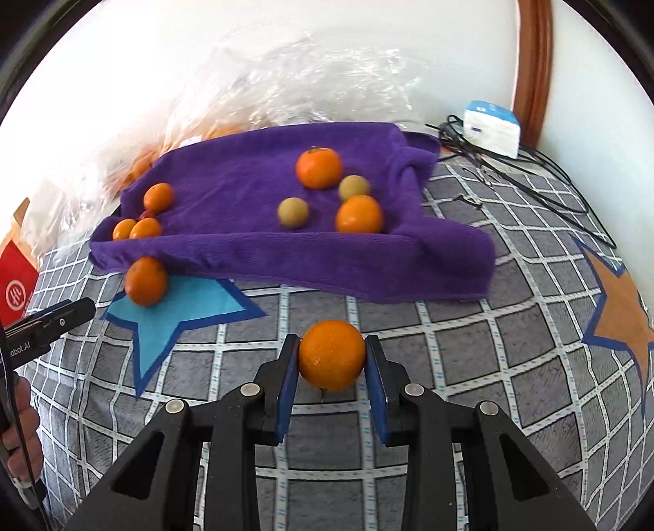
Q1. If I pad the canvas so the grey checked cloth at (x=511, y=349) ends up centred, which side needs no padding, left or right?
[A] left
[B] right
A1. [A]

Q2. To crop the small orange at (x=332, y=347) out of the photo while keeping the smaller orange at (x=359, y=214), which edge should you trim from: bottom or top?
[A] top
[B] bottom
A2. [B]

